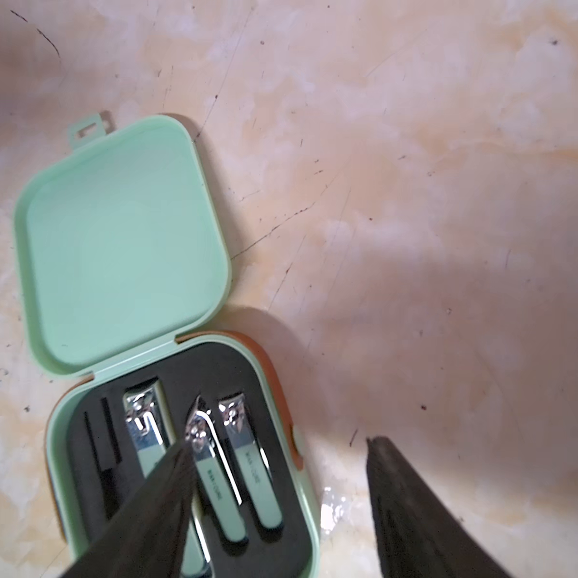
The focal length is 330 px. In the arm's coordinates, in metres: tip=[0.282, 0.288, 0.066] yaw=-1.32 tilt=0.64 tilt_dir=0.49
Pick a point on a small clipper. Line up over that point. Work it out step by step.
Small clipper: pixel (250, 458)
Spot straight below the gripper: (295, 424)
Offset right in the picture ≈ -0.020 m
Offset up in the picture ≈ -0.013 m
Picture right, in the arm's axes = (cos(yaw), sin(yaw)) = (cos(-1.32), sin(-1.32)) = (0.248, -0.969)
Picture up, in the arm's axes = (-sin(yaw), cos(yaw)) = (0.969, 0.248)
Move = offset right × picture right + offset up × picture up = -0.020 × (0.248, -0.969) + (-0.013) × (0.969, 0.248) = (-0.018, 0.016) m
New position = tip + move = (0.282, 0.288) + (-0.018, 0.016) = (0.264, 0.304) m
Distance to move = √((-0.018)² + 0.016²) = 0.024 m
Lined up already (within 0.02 m)? 0.024 ≥ 0.02, so no
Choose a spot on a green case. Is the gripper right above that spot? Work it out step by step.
Green case: pixel (124, 273)
Spot straight below the gripper: (295, 424)
Offset right in the picture ≈ -0.089 m
Offset up in the picture ≈ 0.066 m
Picture right, in the arm's axes = (cos(yaw), sin(yaw)) = (cos(-1.32), sin(-1.32)) = (0.248, -0.969)
Picture up, in the arm's axes = (-sin(yaw), cos(yaw)) = (0.969, 0.248)
Move = offset right × picture right + offset up × picture up = -0.089 × (0.248, -0.969) + 0.066 × (0.969, 0.248) = (0.042, 0.103) m
New position = tip + move = (0.282, 0.288) + (0.042, 0.103) = (0.324, 0.391) m
Distance to move = √(0.042² + 0.103²) = 0.111 m
Lined up (within 0.02 m)? 0.111 ≥ 0.02, so no
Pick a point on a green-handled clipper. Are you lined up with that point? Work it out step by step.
Green-handled clipper: pixel (140, 400)
Spot straight below the gripper: (295, 424)
Offset right in the picture ≈ -0.071 m
Offset up in the picture ≈ 0.009 m
Picture right, in the arm's axes = (cos(yaw), sin(yaw)) = (cos(-1.32), sin(-1.32)) = (0.248, -0.969)
Picture up, in the arm's axes = (-sin(yaw), cos(yaw)) = (0.969, 0.248)
Move = offset right × picture right + offset up × picture up = -0.071 × (0.248, -0.969) + 0.009 × (0.969, 0.248) = (-0.009, 0.071) m
New position = tip + move = (0.282, 0.288) + (-0.009, 0.071) = (0.273, 0.359) m
Distance to move = √((-0.009)² + 0.071²) = 0.072 m
Lined up (within 0.02 m)? 0.072 ≥ 0.02, so no
